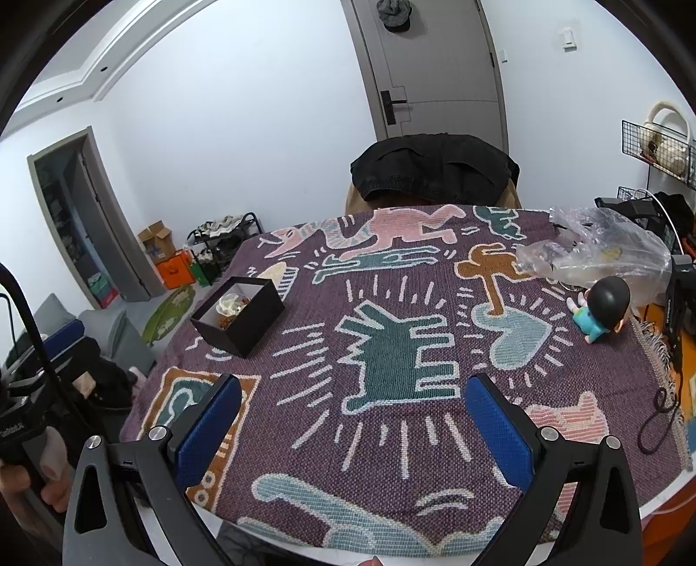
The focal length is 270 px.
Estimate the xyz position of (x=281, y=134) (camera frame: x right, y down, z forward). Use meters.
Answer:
(-0.485, -1.128, 1.533)

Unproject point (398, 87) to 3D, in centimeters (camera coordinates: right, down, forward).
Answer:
(28.5, -130.6, 125.4)

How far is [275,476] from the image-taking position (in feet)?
0.726

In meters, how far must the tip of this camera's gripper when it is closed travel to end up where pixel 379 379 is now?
0.175

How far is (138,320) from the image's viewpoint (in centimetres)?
211.0

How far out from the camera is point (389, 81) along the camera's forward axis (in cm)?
123.0

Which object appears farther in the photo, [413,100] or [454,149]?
[413,100]

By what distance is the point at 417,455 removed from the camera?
0.216 metres

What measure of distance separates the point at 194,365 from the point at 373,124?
5.469 feet

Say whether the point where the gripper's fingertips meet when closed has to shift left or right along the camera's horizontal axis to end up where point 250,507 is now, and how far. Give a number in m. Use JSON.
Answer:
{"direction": "left", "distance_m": 0.104}

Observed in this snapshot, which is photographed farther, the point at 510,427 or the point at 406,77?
the point at 406,77

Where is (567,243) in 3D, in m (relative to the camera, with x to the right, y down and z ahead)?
(0.355, -0.094, 0.332)

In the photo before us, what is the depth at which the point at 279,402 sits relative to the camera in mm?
295

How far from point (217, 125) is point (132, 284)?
2.046 metres

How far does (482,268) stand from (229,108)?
196.3cm

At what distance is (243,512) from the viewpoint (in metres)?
0.190

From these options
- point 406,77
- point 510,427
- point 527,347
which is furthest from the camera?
point 406,77

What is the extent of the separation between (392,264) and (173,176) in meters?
2.274

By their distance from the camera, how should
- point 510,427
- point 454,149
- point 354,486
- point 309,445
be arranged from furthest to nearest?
point 454,149 > point 309,445 > point 354,486 > point 510,427

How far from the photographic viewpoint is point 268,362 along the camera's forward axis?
0.351 meters

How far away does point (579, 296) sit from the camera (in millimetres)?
284

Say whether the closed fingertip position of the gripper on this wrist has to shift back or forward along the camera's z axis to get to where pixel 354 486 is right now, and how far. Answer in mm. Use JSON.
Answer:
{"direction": "forward", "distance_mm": 74}

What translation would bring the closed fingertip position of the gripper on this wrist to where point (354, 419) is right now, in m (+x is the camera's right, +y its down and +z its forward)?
(0.001, 0.087, 0.130)

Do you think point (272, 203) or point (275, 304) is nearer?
point (275, 304)

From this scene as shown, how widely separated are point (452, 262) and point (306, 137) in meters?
1.582

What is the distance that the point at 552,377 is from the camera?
0.748 feet

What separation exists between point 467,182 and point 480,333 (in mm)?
505
